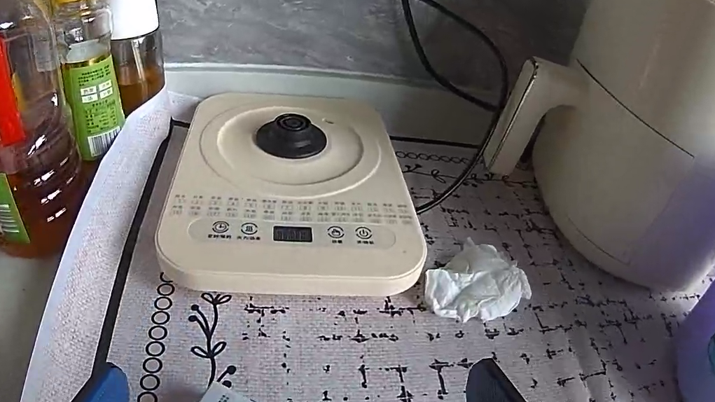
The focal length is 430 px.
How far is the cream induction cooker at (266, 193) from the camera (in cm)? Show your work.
True span ≈ 16.9 cm
Opposite edges: (170, 190), (410, 199)
Span in the image = √((410 − 170)² + (199 − 190)²) = 240 px
Distance from the camera = focal length × true span ÷ span in the image = 430 × 16.9 ÷ 240 = 30.3 cm
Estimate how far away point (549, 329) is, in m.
0.259
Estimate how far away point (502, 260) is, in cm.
27.0
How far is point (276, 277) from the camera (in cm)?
24.3
